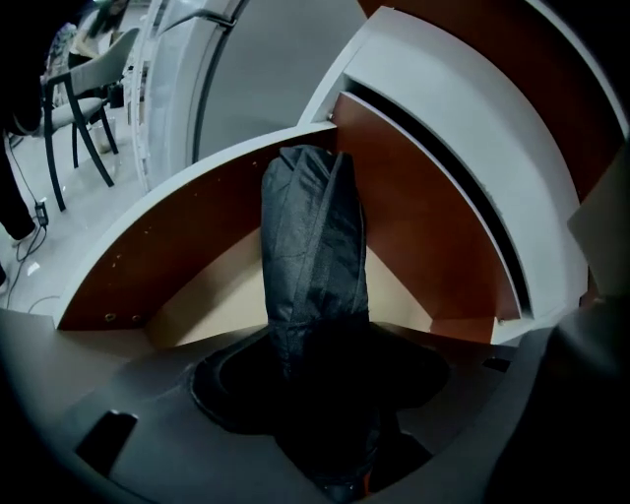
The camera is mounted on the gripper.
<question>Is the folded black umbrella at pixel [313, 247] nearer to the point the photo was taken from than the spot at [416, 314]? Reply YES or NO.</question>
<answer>YES</answer>
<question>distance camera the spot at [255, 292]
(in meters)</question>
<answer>The spot at [255, 292] sits about 0.144 m away.</answer>
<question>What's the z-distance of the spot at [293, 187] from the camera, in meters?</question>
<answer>About 0.088 m from the camera.</answer>
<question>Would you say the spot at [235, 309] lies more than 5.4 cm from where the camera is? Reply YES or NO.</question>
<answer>YES</answer>
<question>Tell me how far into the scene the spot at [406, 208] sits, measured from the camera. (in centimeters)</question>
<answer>The spot at [406, 208] sits about 12.7 cm away.</answer>
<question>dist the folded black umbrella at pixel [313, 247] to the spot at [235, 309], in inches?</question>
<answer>Around 4.5 in, point to point.</answer>
